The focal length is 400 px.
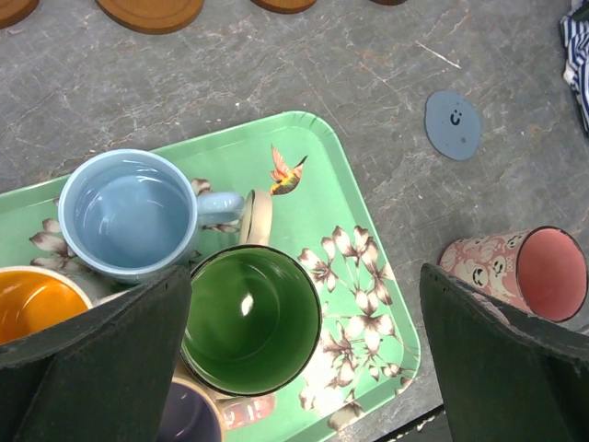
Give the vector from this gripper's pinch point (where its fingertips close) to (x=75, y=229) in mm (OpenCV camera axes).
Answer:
(-162, -13, 144)

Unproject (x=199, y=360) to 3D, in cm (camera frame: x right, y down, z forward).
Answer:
(-6.8, 9.9, 28.5)

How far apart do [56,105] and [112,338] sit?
0.348 m

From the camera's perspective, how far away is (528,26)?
549 mm

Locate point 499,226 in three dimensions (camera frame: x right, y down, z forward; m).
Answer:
(0.254, 0.007, 0.484)

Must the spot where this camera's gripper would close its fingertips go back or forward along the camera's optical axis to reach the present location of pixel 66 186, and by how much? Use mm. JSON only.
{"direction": "forward", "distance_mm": 122}

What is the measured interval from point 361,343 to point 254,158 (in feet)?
0.714

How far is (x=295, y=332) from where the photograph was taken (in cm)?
31.0

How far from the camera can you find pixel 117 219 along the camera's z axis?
35.6cm

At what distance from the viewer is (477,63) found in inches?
20.14

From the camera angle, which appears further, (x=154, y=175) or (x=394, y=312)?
(x=394, y=312)

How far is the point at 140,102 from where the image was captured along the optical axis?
38.4 cm

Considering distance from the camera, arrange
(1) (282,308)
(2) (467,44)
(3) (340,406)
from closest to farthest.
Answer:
(1) (282,308)
(3) (340,406)
(2) (467,44)

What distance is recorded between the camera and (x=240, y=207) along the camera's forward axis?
0.320 meters

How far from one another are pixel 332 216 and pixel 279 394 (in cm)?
18.2

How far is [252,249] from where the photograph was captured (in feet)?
0.916

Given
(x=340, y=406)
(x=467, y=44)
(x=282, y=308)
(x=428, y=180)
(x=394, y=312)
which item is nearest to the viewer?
(x=282, y=308)

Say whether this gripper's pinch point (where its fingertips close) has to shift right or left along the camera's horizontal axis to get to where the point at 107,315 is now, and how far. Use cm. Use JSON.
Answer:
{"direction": "left", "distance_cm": 4.8}

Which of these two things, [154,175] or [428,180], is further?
[428,180]

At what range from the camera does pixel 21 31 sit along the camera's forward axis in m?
0.363

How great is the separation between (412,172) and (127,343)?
1.353 feet

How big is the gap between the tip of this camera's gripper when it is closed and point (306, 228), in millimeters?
259

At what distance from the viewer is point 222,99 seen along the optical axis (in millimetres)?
407

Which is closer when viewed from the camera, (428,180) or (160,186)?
(160,186)

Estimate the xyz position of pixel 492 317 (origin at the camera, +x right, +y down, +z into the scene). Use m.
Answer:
(0.046, 0.022, 0.091)

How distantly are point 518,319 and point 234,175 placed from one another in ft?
1.092

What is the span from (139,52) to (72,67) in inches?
2.42
